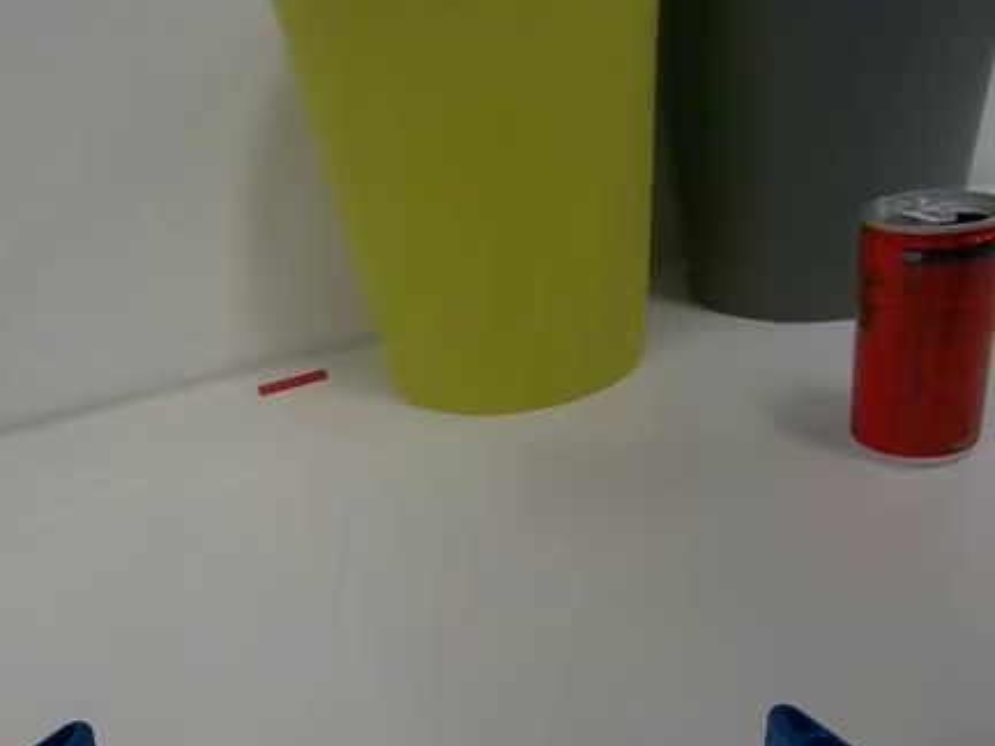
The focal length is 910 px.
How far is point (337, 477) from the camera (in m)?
0.464
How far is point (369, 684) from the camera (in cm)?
31.9
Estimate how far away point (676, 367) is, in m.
0.514
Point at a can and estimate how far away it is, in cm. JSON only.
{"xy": [924, 328], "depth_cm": 35.5}
